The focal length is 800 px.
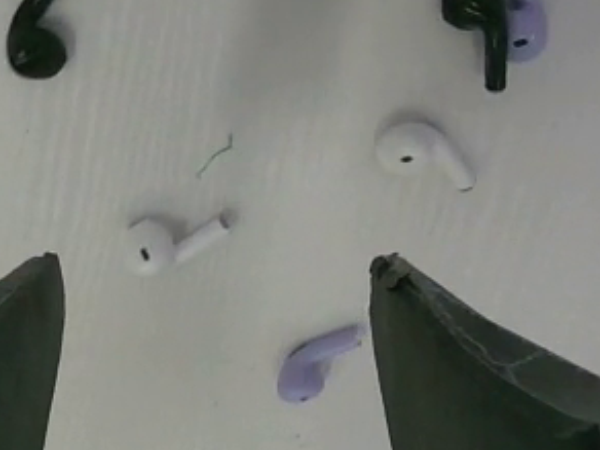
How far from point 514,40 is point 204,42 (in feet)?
0.284

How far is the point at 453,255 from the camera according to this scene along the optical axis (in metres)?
0.263

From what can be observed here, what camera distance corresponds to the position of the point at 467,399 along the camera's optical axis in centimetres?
9.4

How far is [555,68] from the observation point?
24.1 cm

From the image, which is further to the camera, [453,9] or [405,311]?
[453,9]

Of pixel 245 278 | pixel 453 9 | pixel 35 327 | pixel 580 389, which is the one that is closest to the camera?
pixel 580 389

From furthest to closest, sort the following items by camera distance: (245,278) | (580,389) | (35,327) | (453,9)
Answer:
(245,278)
(453,9)
(35,327)
(580,389)

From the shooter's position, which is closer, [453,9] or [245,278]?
[453,9]

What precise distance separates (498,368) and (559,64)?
16.8 centimetres

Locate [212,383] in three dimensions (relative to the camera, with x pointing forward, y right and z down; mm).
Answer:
(272, -30, 53)

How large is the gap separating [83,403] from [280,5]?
0.482ft

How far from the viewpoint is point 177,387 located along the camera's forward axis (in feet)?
0.887

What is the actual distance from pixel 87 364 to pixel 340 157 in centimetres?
10.8

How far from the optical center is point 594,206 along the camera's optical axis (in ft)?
0.859

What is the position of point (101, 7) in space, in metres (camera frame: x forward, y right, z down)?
(0.215, -0.055, -0.060)

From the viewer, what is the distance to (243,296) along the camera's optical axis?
0.259 metres

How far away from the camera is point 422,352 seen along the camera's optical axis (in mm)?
113

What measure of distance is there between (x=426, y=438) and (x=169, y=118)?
14.4 centimetres

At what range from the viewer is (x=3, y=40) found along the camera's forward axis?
21.5 cm

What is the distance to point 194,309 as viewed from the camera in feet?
0.849

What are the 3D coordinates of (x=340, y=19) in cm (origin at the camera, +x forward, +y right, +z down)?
(22.6, 1.1, -5.8)

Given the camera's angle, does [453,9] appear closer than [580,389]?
No

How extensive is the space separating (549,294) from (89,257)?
150 mm
